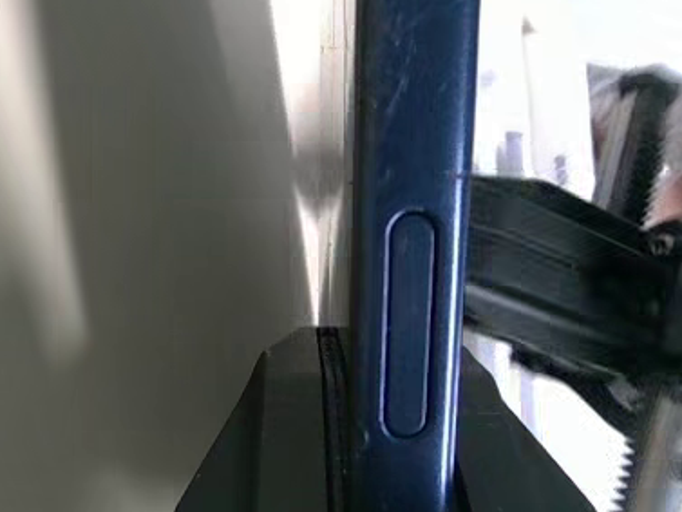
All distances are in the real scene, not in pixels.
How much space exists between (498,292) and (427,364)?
0.075 m

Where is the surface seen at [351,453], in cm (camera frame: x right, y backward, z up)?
(0.1, -6.1, -1.7)

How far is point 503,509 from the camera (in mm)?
64

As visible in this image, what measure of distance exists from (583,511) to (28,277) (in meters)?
0.068

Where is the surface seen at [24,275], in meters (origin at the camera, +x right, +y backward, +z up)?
(-0.039, -0.085, -0.002)

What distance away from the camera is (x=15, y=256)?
8.5 cm

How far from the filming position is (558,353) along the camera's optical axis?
0.471 feet

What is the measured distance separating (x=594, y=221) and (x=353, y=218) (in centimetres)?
9.3

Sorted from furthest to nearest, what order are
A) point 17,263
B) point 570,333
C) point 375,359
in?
point 570,333 > point 17,263 > point 375,359

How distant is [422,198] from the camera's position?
63 millimetres

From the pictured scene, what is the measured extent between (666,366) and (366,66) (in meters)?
0.111

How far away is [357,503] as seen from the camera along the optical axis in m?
0.061

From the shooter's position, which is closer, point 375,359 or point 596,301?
point 375,359

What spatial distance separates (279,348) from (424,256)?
2.9cm

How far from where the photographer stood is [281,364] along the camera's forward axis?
80 millimetres

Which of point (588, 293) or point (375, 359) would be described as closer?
point (375, 359)

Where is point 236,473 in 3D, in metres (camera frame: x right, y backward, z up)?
(-0.010, -0.069, -0.021)

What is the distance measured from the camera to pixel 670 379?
0.145 meters

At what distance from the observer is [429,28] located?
0.062 meters

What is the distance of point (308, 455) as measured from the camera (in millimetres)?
68

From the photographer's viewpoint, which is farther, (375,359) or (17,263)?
(17,263)

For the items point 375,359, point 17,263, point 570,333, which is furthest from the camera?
point 570,333
